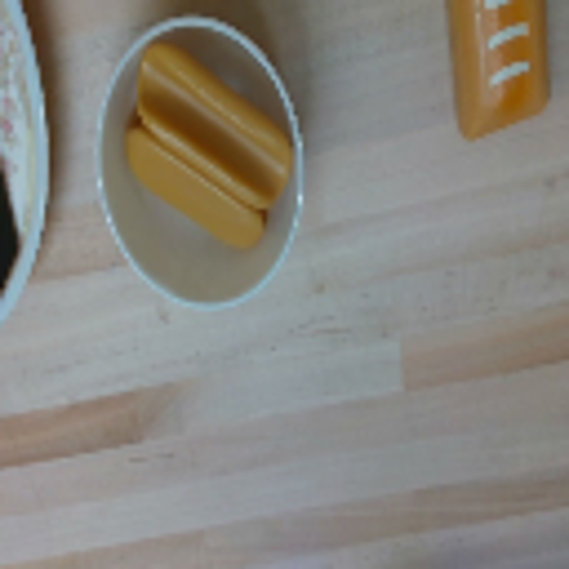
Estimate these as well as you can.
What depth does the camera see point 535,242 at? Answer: Approximately 35.9 centimeters.
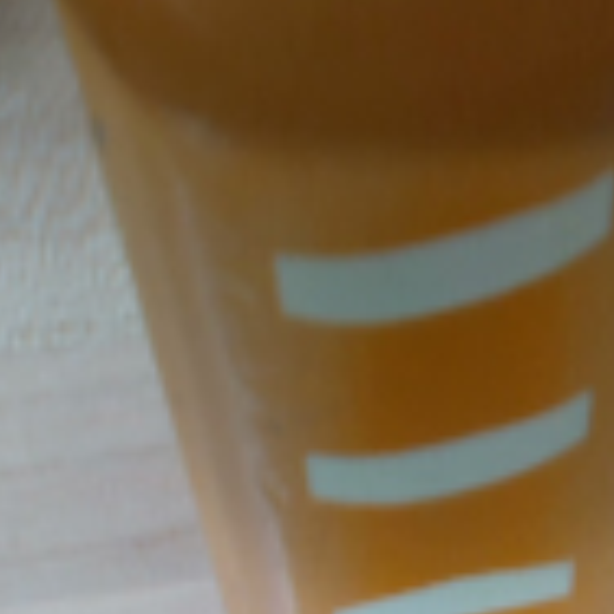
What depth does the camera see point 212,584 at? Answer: Approximately 11.4 centimeters.
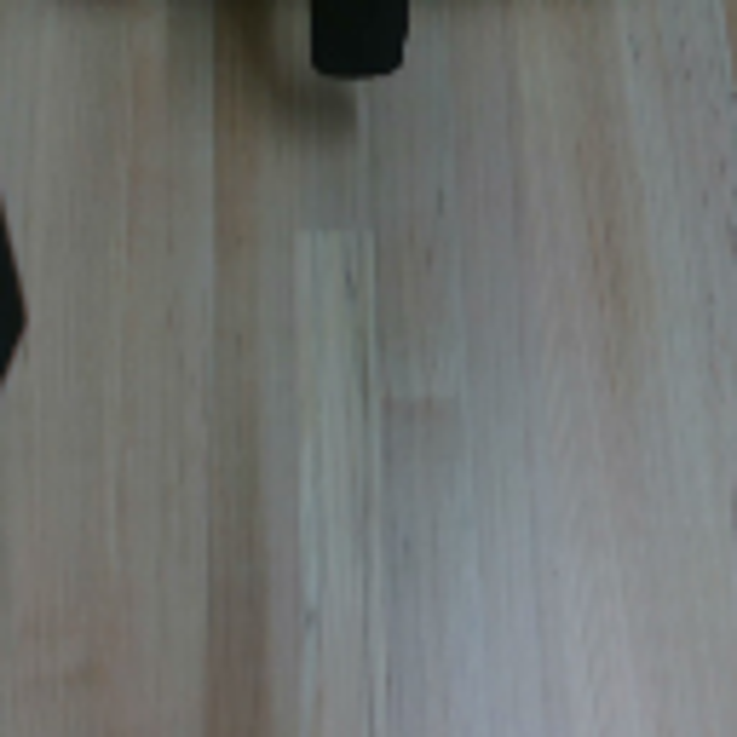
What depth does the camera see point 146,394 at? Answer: Approximately 28.1 centimeters.
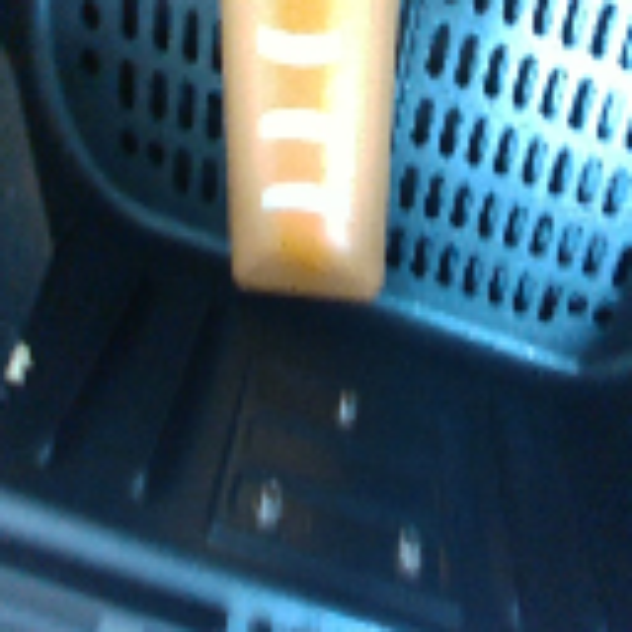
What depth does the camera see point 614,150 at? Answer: Approximately 21.8 centimeters.
